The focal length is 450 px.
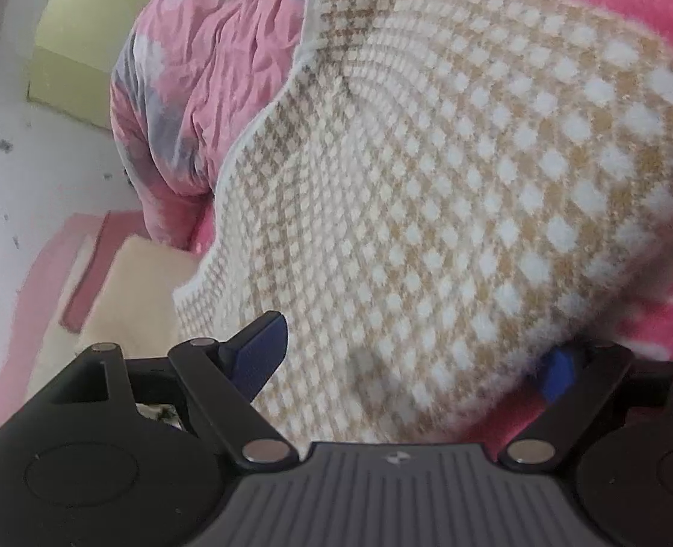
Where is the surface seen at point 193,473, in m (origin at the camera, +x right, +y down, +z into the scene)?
(-0.020, 0.027, 0.054)

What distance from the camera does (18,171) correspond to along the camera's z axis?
175.8 cm

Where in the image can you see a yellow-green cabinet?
[89,25]

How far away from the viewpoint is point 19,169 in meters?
1.772

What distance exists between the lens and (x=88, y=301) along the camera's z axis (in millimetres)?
1426

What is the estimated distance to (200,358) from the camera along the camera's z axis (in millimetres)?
93

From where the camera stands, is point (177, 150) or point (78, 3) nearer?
point (177, 150)

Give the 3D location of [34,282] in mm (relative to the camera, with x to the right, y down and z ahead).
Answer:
(-1171, 76, 1448)

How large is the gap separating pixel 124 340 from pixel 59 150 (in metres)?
1.947

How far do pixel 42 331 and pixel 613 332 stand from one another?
1.659 meters

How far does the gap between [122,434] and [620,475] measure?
70 millimetres

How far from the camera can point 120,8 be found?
1.780 m

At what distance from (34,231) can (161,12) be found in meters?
1.288

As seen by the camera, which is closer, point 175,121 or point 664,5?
point 664,5

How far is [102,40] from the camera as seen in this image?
186.3cm

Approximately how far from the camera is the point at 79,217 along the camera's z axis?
1741mm

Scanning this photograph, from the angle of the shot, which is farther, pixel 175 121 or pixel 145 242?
pixel 175 121

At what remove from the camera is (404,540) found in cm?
4.3
